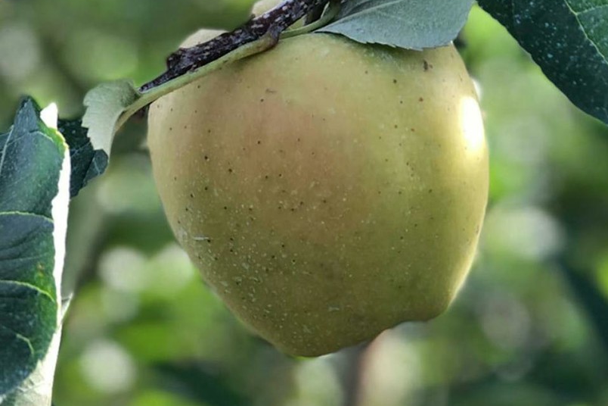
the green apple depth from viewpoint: 362 millimetres
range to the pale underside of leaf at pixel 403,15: 370 millimetres
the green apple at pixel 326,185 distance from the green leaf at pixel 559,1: 66 millimetres
